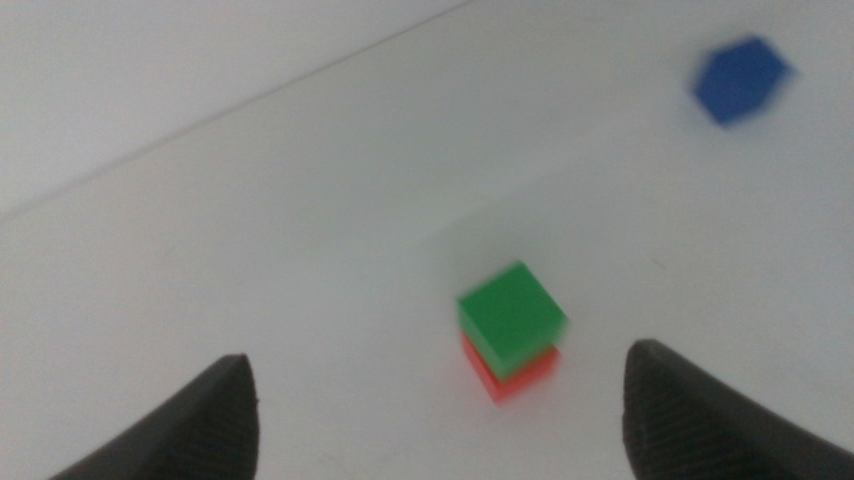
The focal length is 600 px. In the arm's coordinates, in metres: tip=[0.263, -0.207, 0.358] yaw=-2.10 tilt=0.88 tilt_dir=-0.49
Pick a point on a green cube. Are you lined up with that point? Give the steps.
Green cube: pixel (511, 315)
Where the gripper would land if lowered vertically: below the picture
Offset right in the picture ~ 0.036 m
Offset up in the picture ~ 0.109 m
Picture right, in the arm's axes = (cos(yaw), sin(yaw)) = (cos(-2.10), sin(-2.10)) = (-0.505, -0.863)
Picture up, in the arm's axes = (-sin(yaw), cos(yaw)) = (0.863, -0.505)
Move = offset right * picture right + offset up * picture up = 0.036 * (-0.505, -0.863) + 0.109 * (0.863, -0.505) = (0.076, -0.086) m
Goal = tip + move = (0.263, -0.207) + (0.076, -0.086) = (0.339, -0.293) m
Length of the move = sqrt(0.076**2 + (-0.086)**2) = 0.115 m
Lined up (within 0.02 m)? 0.115 >= 0.02, so no
